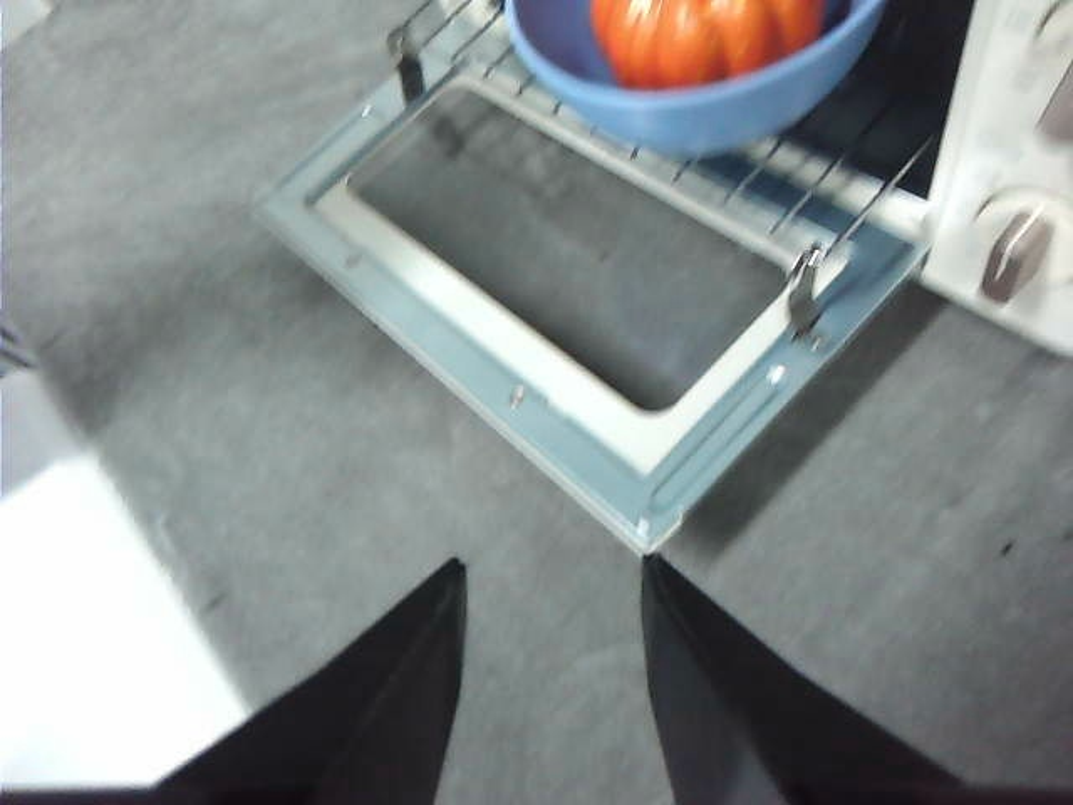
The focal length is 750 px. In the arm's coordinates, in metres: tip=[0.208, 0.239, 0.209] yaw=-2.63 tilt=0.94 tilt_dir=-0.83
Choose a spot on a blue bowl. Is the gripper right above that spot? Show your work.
Blue bowl: pixel (710, 118)
Going straight down, the gripper lands at: (700, 733)
Gap right in the image: about 0.035 m
Gap up in the image: about 0.169 m
Image right, in the arm's axes = (cos(yaw), sin(yaw)) = (cos(-2.63), sin(-2.63)) = (-0.872, -0.490)
Image up, in the arm's axes = (-sin(yaw), cos(yaw)) = (0.490, -0.872)
Move = gap right * image right + gap up * image up = 0.035 * (-0.872, -0.490) + 0.169 * (0.490, -0.872) = (0.052, -0.165) m
Target = tip + move = (0.208, 0.239) + (0.052, -0.165) = (0.260, 0.074) m
Distance to move = sqrt(0.052^2 + (-0.165)^2) = 0.173 m
Lined up (within 0.02 m)? 0.173 >= 0.02, so no
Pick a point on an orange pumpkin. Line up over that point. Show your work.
Orange pumpkin: pixel (661, 42)
Going straight down, the gripper lands at: (700, 733)
Gap right in the image: about 0.022 m (measured parallel to the ground, though from here the point appears left of the landing spot)
Gap up in the image: about 0.213 m
Image right, in the arm's axes = (cos(yaw), sin(yaw)) = (cos(-2.63), sin(-2.63)) = (-0.872, -0.490)
Image up, in the arm's axes = (-sin(yaw), cos(yaw)) = (0.490, -0.872)
Move = gap right * image right + gap up * image up = 0.022 * (-0.872, -0.490) + 0.213 * (0.490, -0.872) = (0.085, -0.197) m
Target = tip + move = (0.208, 0.239) + (0.085, -0.197) = (0.293, 0.042) m
Distance to move = sqrt(0.085^2 + (-0.197)^2) = 0.215 m
Lined up already (within 0.02 m)? 0.215 >= 0.02, so no
